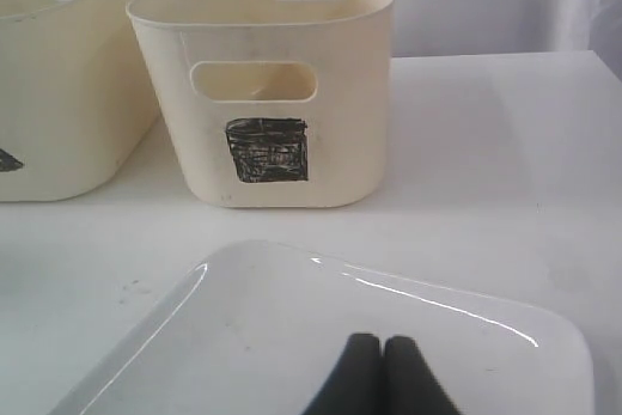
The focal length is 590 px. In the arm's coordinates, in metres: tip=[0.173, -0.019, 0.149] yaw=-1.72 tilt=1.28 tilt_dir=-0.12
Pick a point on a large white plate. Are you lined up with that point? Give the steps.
Large white plate: at (299, 373)
Going straight down, the gripper lands: below the image
Gap right in the image ≈ -0.055 m
Gap up in the image ≈ 0.132 m
Image right, in the arm's axes = (cos(yaw), sin(yaw)) = (cos(-1.72), sin(-1.72)) = (-0.149, -0.989)
Image up, in the arm's axes = (-sin(yaw), cos(yaw)) = (0.989, -0.149)
Move = gap right × image right + gap up × image up = -0.055 × (-0.149, -0.989) + 0.132 × (0.989, -0.149) = (0.139, 0.035) m
Target = tip + move = (0.173, -0.019) + (0.139, 0.035) = (0.312, 0.016) m
Distance to move = √(0.139² + 0.035²) = 0.143 m
Lined up (within 0.02 m)? 0.143 ≥ 0.02, so no
